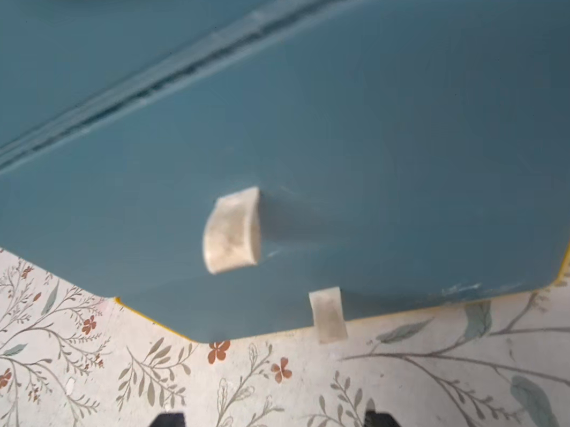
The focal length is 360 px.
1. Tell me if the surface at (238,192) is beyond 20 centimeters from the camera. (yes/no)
No
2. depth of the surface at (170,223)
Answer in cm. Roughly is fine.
I'd estimate 12 centimeters.
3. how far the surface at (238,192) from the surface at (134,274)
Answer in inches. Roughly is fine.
roughly 3 inches
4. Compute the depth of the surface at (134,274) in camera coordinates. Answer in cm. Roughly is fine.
The camera is 14 centimeters from the surface at (134,274).
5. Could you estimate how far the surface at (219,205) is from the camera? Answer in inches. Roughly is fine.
It's roughly 4 inches from the lens.
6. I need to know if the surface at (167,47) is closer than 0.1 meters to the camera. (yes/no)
Yes
